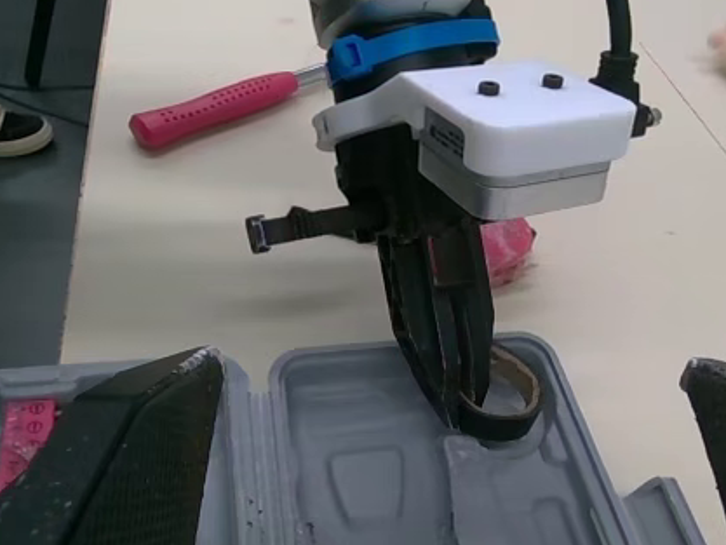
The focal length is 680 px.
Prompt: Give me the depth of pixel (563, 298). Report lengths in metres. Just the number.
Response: 0.328

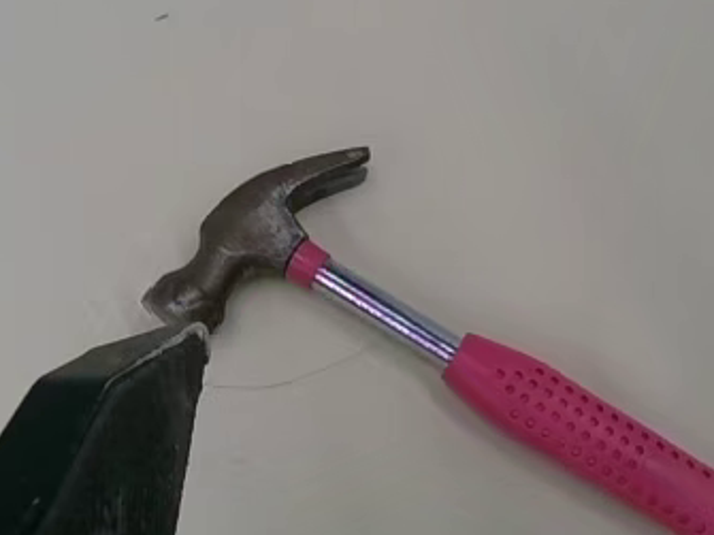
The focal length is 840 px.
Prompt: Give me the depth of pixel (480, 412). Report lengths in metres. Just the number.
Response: 0.230

